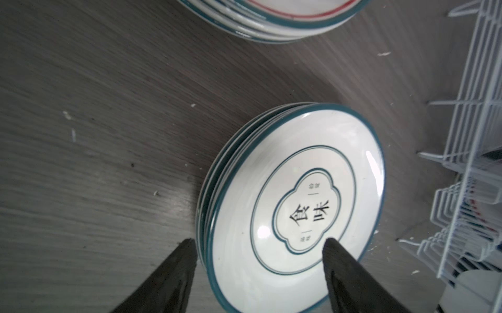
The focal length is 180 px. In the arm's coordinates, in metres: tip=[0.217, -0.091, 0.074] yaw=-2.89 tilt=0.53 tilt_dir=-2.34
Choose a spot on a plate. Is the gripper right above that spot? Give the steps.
Plate: pixel (318, 149)
Spot straight below the gripper: (240, 225)
Gap right in the picture ≈ 0.066 m
Gap up in the picture ≈ 0.042 m
Picture right, in the arm's axes = (cos(yaw), sin(yaw)) = (cos(-2.89), sin(-2.89)) = (-0.969, -0.249)
Picture up, in the arm's axes = (-sin(yaw), cos(yaw)) = (0.249, -0.969)
Move = gap right · picture right + gap up · picture up = 0.066 · (-0.969, -0.249) + 0.042 · (0.249, -0.969) = (-0.053, -0.057) m
Target = tip + move = (0.217, -0.091) + (-0.053, -0.057) = (0.164, -0.148) m
Length of the move = √((-0.053)² + (-0.057)²) = 0.078 m
Lined up (within 0.02 m)? 0.078 ≥ 0.02, so no
